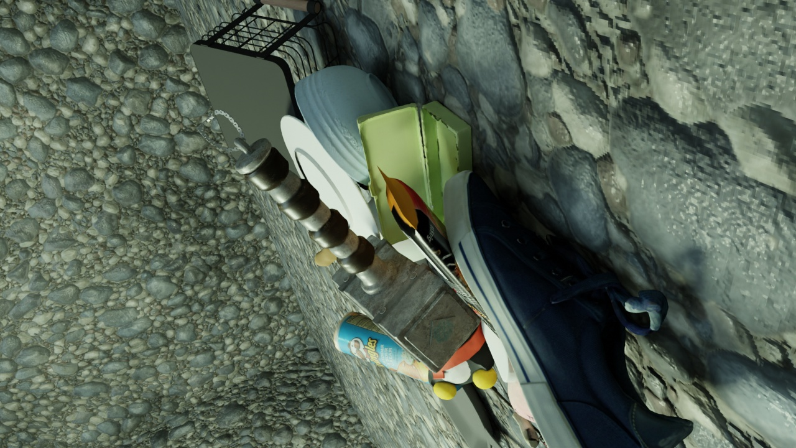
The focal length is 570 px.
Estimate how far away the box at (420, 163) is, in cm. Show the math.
Opposite edges: (404, 105), (404, 240)
Actual size across the view: about 15.1 cm
Size in the image = 240 - 105 = 135 px
Depth = focal length * actual size / size in the image = 570 * 15.1 / 135 = 63.8 cm
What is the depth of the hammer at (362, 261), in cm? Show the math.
Opposite edges: (237, 137), (464, 361)
Actual size across the view: about 32.1 cm
Size in the image = sqrt((464 - 237)^2 + (361 - 137)^2) = 319 px
Depth = focal length * actual size / size in the image = 570 * 32.1 / 319 = 57.4 cm
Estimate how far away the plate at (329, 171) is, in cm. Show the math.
Opposite edges: (280, 125), (381, 236)
Actual size across the view: about 19.5 cm
Size in the image = sqrt((381 - 280)^2 + (236 - 125)^2) = 150 px
Depth = focal length * actual size / size in the image = 570 * 19.5 / 150 = 74.1 cm
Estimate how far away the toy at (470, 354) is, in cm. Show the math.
Opposite edges: (439, 398), (489, 350)
Actual size across the view: about 8.9 cm
Size in the image = sqrt((489 - 439)^2 + (398 - 350)^2) = 69 px
Depth = focal length * actual size / size in the image = 570 * 8.9 / 69 = 73.5 cm
